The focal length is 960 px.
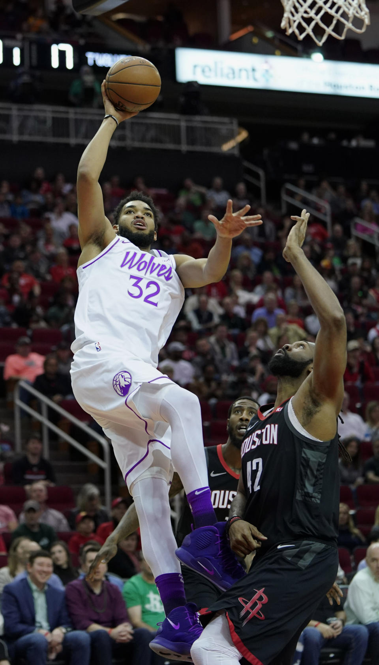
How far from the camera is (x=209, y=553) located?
13.5ft

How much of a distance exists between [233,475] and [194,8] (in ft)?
75.5

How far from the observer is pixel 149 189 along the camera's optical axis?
63.0 feet

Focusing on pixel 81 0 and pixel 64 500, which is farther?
pixel 64 500

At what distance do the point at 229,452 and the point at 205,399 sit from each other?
6.61 metres

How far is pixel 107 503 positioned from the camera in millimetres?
10727

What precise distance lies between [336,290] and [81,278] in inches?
504

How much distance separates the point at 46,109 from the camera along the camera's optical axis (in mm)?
19078

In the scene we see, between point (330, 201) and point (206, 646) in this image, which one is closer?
point (206, 646)

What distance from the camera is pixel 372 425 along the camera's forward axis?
42.0 ft

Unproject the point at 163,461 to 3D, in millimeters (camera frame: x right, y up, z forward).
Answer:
(-124, -623, 4594)

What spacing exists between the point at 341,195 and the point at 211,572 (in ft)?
60.0

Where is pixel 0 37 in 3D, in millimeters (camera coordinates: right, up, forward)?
(-3963, 6187, 20047)

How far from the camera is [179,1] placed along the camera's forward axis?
1053 inches

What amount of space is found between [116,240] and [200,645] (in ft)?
6.66

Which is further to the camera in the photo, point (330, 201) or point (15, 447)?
point (330, 201)

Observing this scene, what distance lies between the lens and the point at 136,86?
4980 millimetres

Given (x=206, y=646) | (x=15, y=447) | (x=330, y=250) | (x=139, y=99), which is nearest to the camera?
(x=206, y=646)

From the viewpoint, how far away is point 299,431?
13.9ft

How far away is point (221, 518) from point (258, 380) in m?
7.43

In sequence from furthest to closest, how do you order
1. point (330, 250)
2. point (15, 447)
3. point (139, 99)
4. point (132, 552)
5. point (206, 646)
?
point (330, 250) > point (15, 447) > point (132, 552) > point (139, 99) > point (206, 646)

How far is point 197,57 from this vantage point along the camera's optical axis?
870 inches

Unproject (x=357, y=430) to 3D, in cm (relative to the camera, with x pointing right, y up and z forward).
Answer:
(224, -131, 1275)
